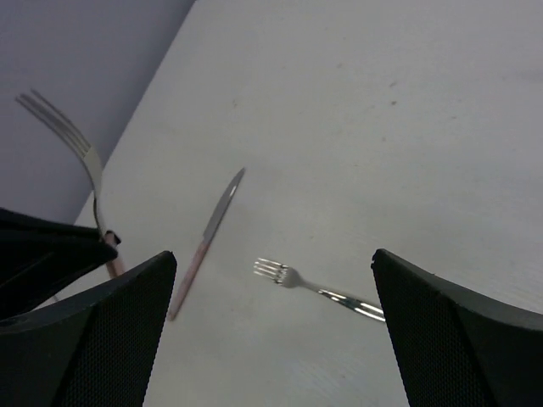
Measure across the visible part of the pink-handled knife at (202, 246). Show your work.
Physical size ≈ 22.8 cm
Edge pixels: (168, 320), (238, 172)
Apparent size = sqrt((238 - 168)^2 + (320 - 172)^2) = 164 px
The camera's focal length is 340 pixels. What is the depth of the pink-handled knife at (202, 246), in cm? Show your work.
Depth = focal length * physical size / apparent size = 340 * 22.8 / 164 = 47.3 cm
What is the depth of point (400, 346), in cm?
11.7
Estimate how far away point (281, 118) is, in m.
0.475
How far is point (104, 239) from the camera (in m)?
0.229
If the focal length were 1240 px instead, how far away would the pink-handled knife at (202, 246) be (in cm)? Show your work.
Depth = focal length * physical size / apparent size = 1240 * 22.8 / 164 = 172.4 cm
